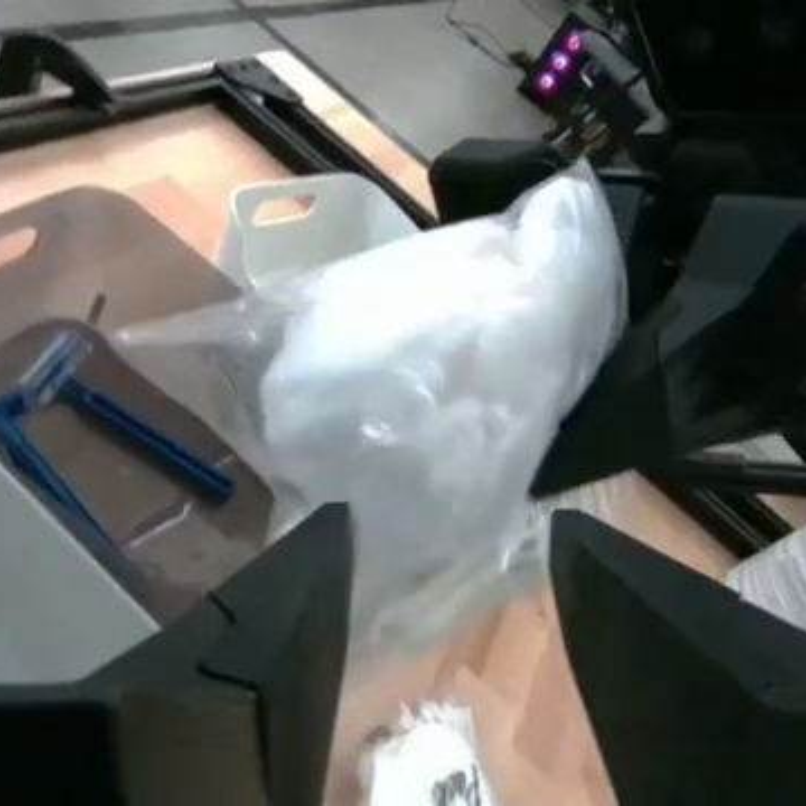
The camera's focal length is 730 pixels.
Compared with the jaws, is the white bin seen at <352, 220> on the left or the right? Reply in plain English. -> For alignment with the white bin seen at <352, 220>, the direction of travel is left.
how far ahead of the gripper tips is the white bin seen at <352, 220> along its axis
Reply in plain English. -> The approach-axis offset between the TCP and the white bin seen at <352, 220> is 41.7 centimeters.
